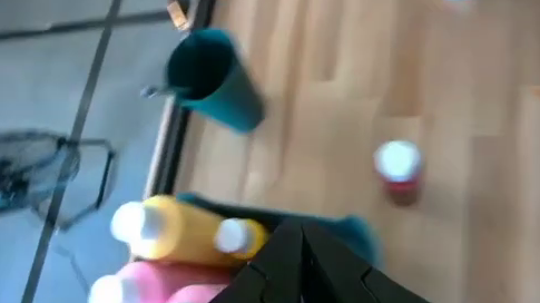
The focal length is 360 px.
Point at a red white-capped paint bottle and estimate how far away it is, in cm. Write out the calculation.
Position in the image: (396, 156)
Opposite edges: (379, 173), (421, 173)
Size in the image = 421 - 379 = 42 px
Actual size: about 3.0 cm
Distance = focal length * actual size / size in the image = 360 * 3.0 / 42 = 25.7 cm
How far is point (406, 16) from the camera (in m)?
0.397
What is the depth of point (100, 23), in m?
2.001
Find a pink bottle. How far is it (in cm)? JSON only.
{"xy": [137, 289], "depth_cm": 25.3}
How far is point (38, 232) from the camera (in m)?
1.698
